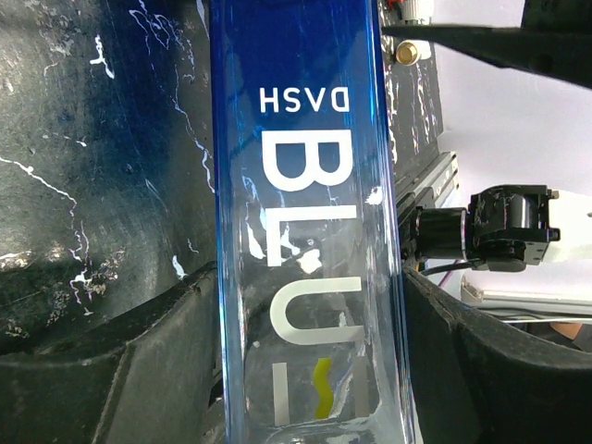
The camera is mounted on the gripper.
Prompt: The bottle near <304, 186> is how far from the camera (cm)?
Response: Looks like 12.6 cm.

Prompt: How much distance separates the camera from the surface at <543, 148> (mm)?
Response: It's about 628 mm away.

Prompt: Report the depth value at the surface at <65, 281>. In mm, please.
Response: Around 146 mm.

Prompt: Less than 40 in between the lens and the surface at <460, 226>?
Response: yes

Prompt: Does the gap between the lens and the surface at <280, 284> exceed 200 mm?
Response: no

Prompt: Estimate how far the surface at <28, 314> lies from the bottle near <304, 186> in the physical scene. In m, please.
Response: About 0.101 m apart.

